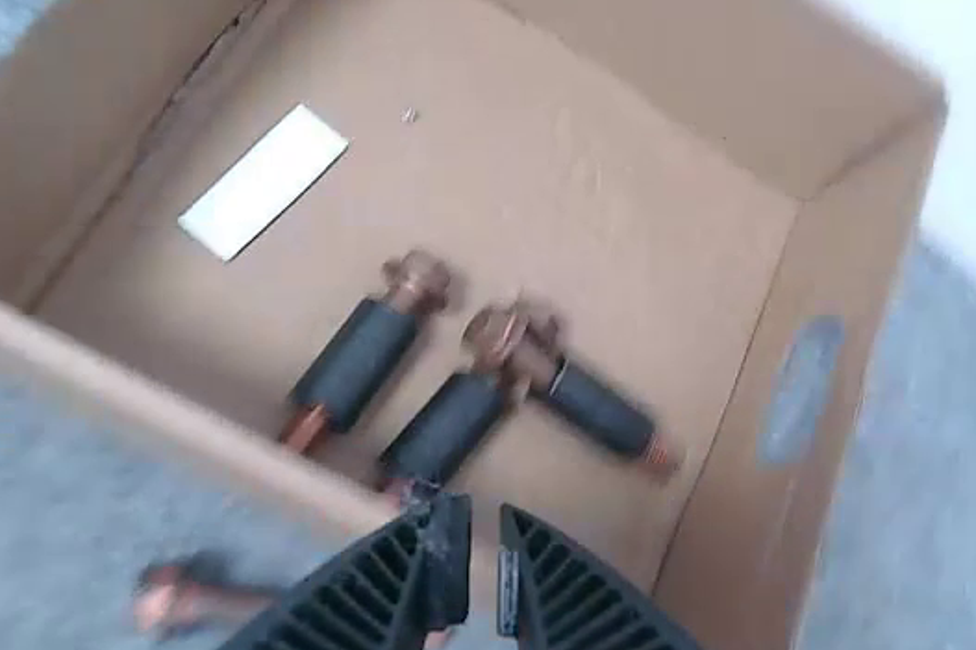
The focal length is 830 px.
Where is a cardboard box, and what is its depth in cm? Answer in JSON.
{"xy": [656, 143], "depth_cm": 28.1}
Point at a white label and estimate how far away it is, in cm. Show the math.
Pixel: (299, 150)
Edge pixels: (202, 242), (325, 124)
Span in the image = sqrt((325 - 202)**2 + (242 - 124)**2) = 170 px
Real span ~ 5.0 cm
Depth = focal length * real span / span in the image = 830 * 5.0 / 170 = 24.4 cm
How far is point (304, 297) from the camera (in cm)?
23.1
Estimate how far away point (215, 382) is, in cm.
21.8
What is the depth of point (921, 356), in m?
0.297
